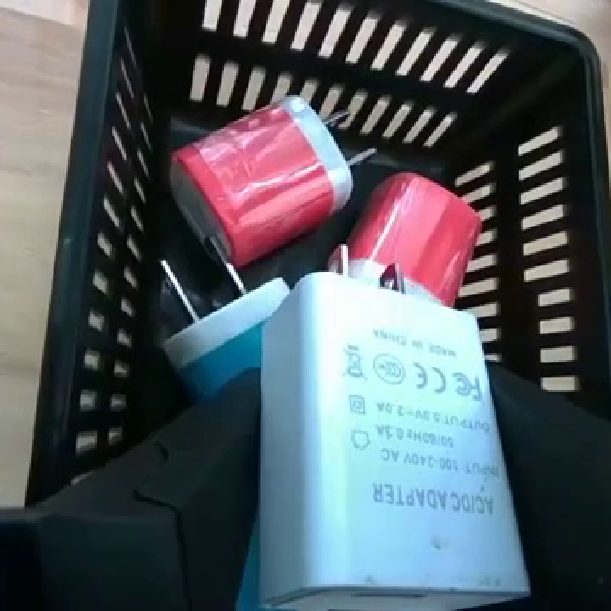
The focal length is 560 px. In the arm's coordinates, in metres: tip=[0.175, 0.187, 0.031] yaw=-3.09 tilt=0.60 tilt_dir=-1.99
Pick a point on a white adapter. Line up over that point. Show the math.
White adapter: at (382, 443)
Where the gripper would land: (383, 396)
Offset right in the image ≈ -0.010 m
Offset up in the image ≈ -0.006 m
Image right, in the arm's axes = (cos(yaw), sin(yaw)) = (cos(-3.09), sin(-3.09)) = (-0.999, -0.052)
Image up, in the arm's axes = (-sin(yaw), cos(yaw)) = (0.052, -0.999)
Move = offset right × image right + offset up × image up = -0.010 × (-0.999, -0.052) + (-0.006) × (0.052, -0.999) = (0.010, 0.007) m
Target = tip + move = (0.175, 0.187) + (0.010, 0.007) = (0.185, 0.194) m
Length of the move = √(0.010² + 0.007²) = 0.012 m
Lined up already (within 0.02 m)? 0.012 < 0.02, so yes
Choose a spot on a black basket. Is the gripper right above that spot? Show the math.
Black basket: at (121, 221)
Where the gripper would land: (383, 396)
Offset right in the image ≈ -0.051 m
Offset up in the image ≈ 0.034 m
Image right, in the arm's axes = (cos(yaw), sin(yaw)) = (cos(-3.09), sin(-3.09)) = (-0.999, -0.052)
Image up, in the arm's axes = (-sin(yaw), cos(yaw)) = (0.052, -0.999)
Move = offset right × image right + offset up × image up = -0.051 × (-0.999, -0.052) + 0.034 × (0.052, -0.999) = (0.053, -0.031) m
Target = tip + move = (0.175, 0.187) + (0.053, -0.031) = (0.228, 0.156) m
Length of the move = √(0.053² + (-0.031)²) = 0.061 m
Lined up (within 0.02 m)? 0.061 ≥ 0.02, so no
